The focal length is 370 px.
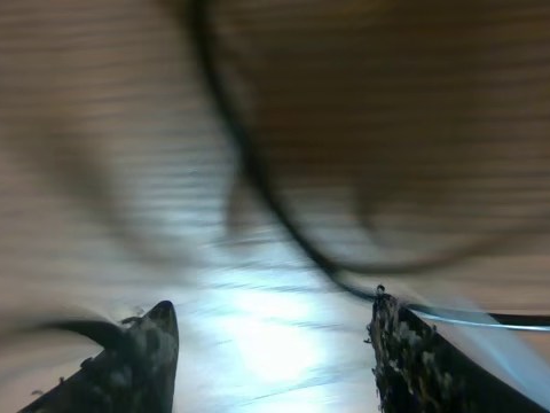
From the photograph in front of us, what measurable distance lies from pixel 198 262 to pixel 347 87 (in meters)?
0.075

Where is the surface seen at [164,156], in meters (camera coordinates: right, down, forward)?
(-0.036, -0.016, 0.120)

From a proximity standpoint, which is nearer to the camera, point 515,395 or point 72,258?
point 515,395

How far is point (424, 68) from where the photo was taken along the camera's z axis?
0.365ft

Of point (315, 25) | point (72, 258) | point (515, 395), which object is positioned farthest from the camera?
point (72, 258)

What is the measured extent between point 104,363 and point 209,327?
0.069 m

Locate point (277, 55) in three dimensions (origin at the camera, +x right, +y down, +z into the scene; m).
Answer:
(0.001, -0.045, 0.111)

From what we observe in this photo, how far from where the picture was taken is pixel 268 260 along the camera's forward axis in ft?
0.419

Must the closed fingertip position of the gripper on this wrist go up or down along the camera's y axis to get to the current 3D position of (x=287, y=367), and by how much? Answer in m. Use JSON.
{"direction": "down", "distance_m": 0.025}

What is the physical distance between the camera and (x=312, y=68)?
0.112 meters

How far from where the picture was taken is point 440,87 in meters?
0.112

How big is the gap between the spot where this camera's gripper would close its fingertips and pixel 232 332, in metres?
0.043

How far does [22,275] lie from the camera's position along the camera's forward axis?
13.1 centimetres

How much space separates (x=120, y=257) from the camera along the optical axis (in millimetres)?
129

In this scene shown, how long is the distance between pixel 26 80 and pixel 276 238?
0.094 m

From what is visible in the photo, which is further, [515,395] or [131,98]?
[131,98]

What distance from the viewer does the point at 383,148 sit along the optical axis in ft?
0.385

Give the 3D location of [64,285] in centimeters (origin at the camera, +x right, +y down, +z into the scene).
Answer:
(-7.6, 2.8, 13.2)

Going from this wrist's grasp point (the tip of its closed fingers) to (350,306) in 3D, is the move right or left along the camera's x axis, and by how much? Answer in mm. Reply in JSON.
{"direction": "right", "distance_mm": 29}

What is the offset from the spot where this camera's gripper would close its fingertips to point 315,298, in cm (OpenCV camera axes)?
(1.6, -0.2, 3.6)

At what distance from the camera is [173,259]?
0.421ft

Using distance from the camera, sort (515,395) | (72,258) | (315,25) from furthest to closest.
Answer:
1. (72,258)
2. (315,25)
3. (515,395)

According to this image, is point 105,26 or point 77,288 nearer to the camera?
point 105,26

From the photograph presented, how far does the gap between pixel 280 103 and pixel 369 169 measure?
3.5 centimetres

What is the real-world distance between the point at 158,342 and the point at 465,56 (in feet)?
0.386

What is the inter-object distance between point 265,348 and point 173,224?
0.056 metres

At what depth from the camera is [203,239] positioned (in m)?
0.126
